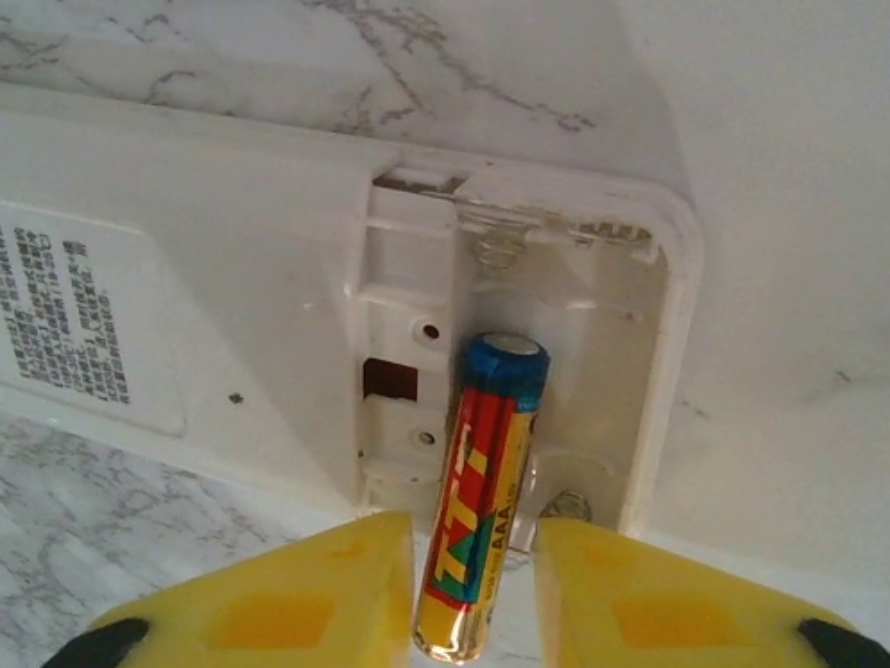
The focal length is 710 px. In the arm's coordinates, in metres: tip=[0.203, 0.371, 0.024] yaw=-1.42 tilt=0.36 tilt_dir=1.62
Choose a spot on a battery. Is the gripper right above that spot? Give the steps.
Battery: pixel (505, 366)
Spot straight below the gripper: (476, 550)
Gap right in the picture ≈ 0.003 m
Gap up in the picture ≈ 0.027 m
Picture right, in the arm's axes = (cos(yaw), sin(yaw)) = (cos(-1.42), sin(-1.42)) = (0.150, -0.989)
Picture up, in the arm's axes = (-sin(yaw), cos(yaw)) = (0.989, 0.150)
Move = gap right * picture right + gap up * picture up = 0.003 * (0.150, -0.989) + 0.027 * (0.989, 0.150) = (0.027, 0.001) m
Goal = tip + move = (0.203, 0.371) + (0.027, 0.001) = (0.230, 0.372) m
Length of the move = sqrt(0.027^2 + 0.001^2) = 0.027 m
Lined up (within 0.02 m)? 0.027 >= 0.02, so no
